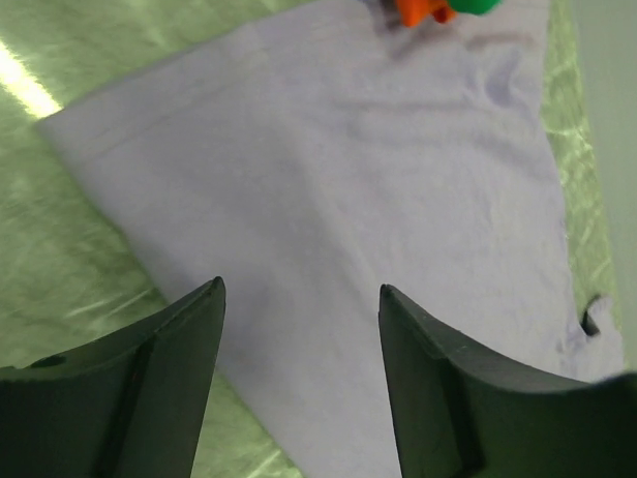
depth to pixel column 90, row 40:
158 mm
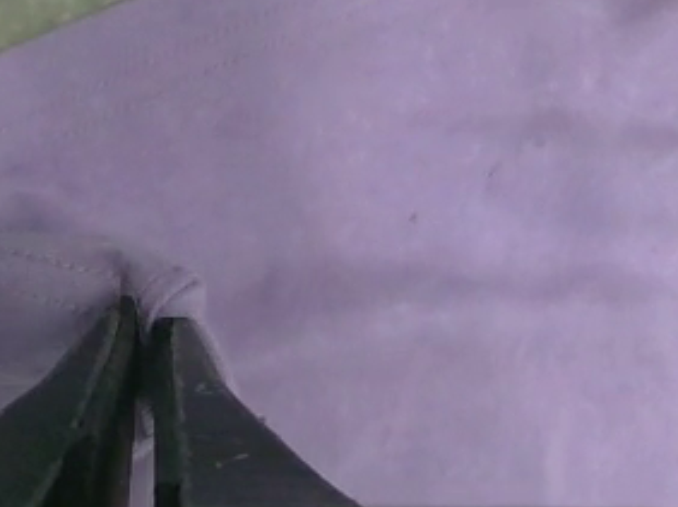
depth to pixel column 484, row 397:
252 mm
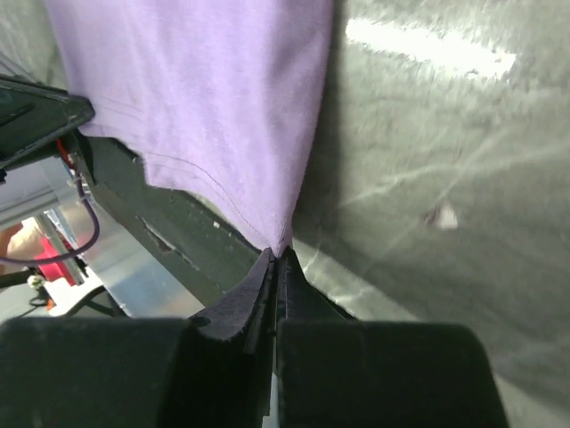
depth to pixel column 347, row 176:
125 mm
